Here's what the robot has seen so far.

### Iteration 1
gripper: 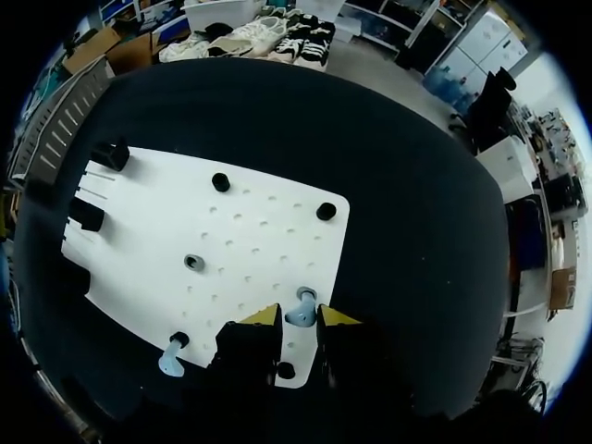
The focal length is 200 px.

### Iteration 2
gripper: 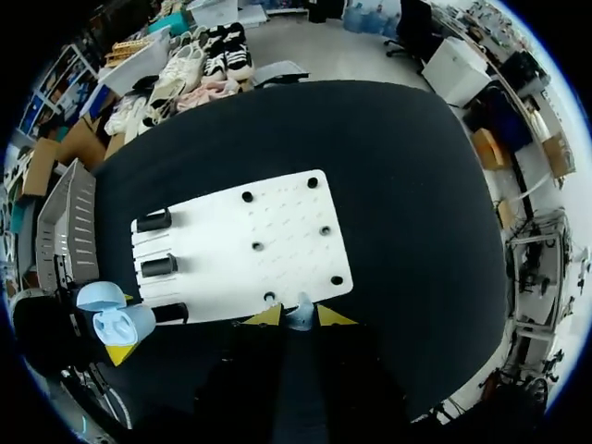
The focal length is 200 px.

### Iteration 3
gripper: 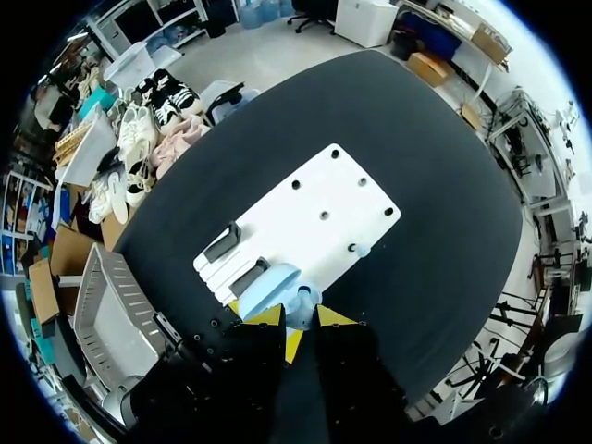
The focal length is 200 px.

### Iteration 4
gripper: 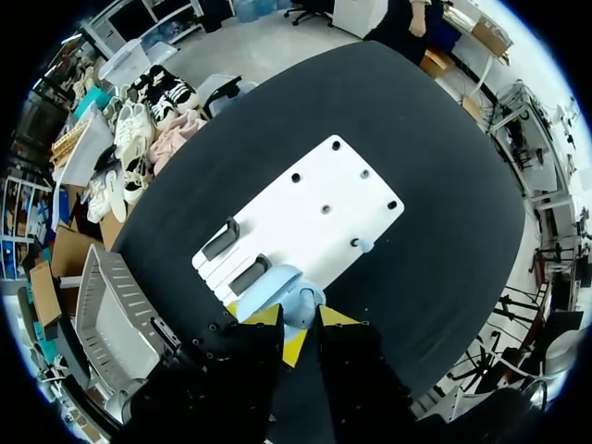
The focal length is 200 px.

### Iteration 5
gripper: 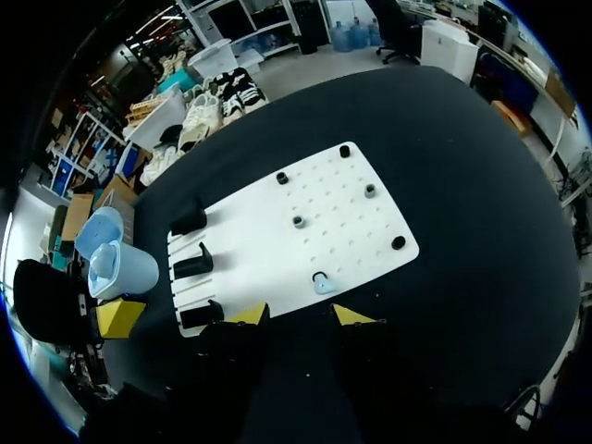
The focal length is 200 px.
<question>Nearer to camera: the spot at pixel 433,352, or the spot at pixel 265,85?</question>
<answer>The spot at pixel 433,352.</answer>
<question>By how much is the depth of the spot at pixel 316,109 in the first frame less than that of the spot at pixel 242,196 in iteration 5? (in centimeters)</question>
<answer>5.7 centimetres.</answer>
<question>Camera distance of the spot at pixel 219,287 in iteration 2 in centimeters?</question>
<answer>21.8 centimetres.</answer>
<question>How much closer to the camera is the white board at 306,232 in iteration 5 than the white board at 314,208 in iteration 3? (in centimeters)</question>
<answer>8.0 centimetres.</answer>
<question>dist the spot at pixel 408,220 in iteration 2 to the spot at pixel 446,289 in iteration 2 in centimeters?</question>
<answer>13.4 centimetres.</answer>
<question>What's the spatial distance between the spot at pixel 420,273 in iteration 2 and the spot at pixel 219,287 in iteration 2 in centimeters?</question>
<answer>27.3 centimetres.</answer>
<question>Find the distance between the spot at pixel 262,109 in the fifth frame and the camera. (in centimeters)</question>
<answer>30.8 centimetres.</answer>
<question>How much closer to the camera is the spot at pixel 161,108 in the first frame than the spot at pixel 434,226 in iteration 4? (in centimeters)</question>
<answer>12.1 centimetres.</answer>
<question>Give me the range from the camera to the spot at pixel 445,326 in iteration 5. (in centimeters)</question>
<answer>13.7 centimetres.</answer>
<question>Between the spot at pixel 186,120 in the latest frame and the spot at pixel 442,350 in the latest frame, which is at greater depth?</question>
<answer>The spot at pixel 186,120 in the latest frame.</answer>
